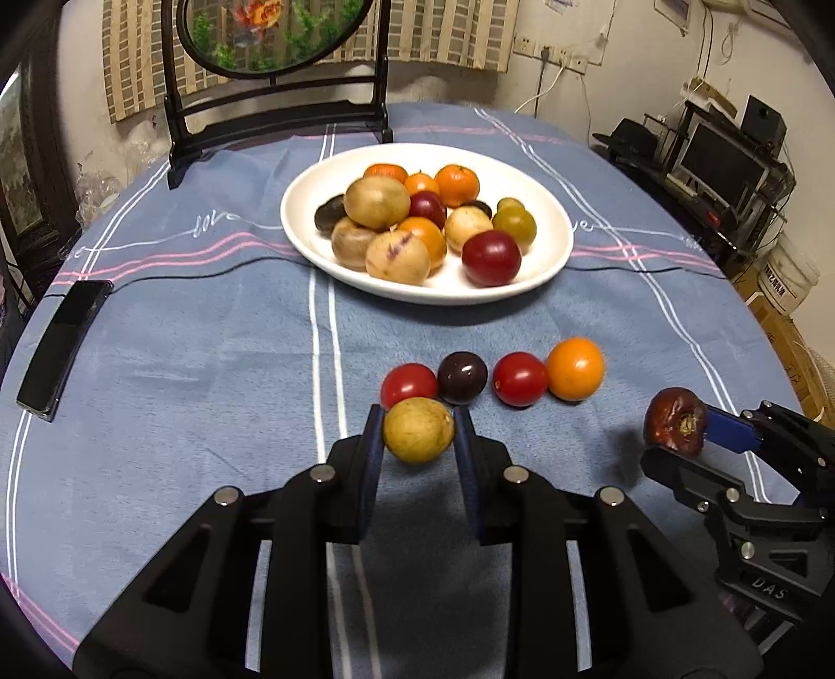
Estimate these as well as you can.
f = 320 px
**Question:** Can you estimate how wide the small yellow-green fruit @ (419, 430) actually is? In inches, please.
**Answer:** Around 1.0 in, I'd say.

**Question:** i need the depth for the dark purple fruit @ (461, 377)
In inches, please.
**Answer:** The dark purple fruit @ (461, 377) sits about 6.3 in away.

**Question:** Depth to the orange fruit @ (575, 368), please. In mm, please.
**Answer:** Looks like 162 mm.

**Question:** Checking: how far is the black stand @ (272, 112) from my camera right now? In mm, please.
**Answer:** Somewhere near 382 mm.

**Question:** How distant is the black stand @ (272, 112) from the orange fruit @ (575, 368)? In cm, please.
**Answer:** Somewhere around 53.3 cm.

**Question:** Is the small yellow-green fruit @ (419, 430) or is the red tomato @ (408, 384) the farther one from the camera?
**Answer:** The red tomato, I'd say.

